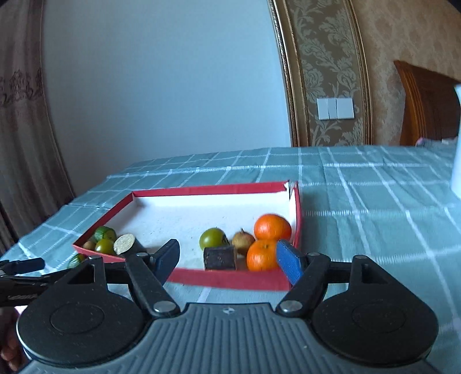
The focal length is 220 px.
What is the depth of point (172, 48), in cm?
76.0
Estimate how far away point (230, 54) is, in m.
0.760
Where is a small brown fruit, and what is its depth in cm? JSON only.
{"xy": [243, 240], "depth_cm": 24.3}
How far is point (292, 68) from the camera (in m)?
0.712
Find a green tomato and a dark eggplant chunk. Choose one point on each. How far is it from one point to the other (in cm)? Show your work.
Green tomato: pixel (212, 238), depth ~ 24.5 cm
Dark eggplant chunk: pixel (219, 257), depth ~ 21.4 cm
Offset in the image plane ~ 1.7 cm
Depth offset = 24.5 - 21.4 = 3.1 cm
Total distance = sqrt(offset in the image plane**2 + depth offset**2) = sqrt(1.7**2 + 3.1**2) = 3.5 cm
